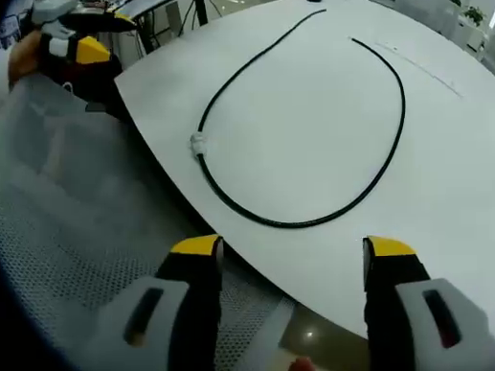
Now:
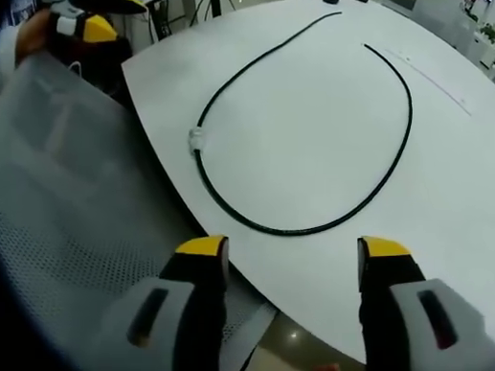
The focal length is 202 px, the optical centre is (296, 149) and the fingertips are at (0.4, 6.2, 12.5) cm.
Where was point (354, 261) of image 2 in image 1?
[359, 258]
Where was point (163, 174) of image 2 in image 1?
[167, 181]
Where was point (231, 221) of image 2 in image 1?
[239, 219]
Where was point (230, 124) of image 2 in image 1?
[229, 126]
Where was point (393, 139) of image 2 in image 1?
[388, 129]
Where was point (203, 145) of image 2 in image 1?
[206, 149]
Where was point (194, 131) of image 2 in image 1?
[196, 137]
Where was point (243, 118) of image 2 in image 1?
[242, 119]
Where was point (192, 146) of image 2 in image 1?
[195, 150]
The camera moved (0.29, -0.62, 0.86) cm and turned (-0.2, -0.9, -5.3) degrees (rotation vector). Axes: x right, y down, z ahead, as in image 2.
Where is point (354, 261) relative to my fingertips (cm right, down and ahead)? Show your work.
Match in image 1: (359, 258)
Lens distortion: too large to triangulate
Depth by eye ≈ 18.8 cm
Right of the camera ≈ 6.3 cm
Down from the camera ≈ 12.0 cm
From the fingertips = (right, down, depth) − fingertips = (6.3, 12.0, 18.8) − (0.4, 6.2, 12.5) = (5.9, 5.8, 6.3) cm
Would closing now pinch that exact spot? no
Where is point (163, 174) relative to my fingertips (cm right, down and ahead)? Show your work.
Match in image 1: (167, 181)
Lens distortion: too large to triangulate
Depth by eye ≈ 23.4 cm
Right of the camera ≈ -18.4 cm
Down from the camera ≈ 3.5 cm
From the fingertips = (right, down, depth) − fingertips = (-18.4, 3.5, 23.4) − (0.4, 6.2, 12.5) = (-18.8, -2.7, 10.9) cm
Would closing now pinch that exact spot? no
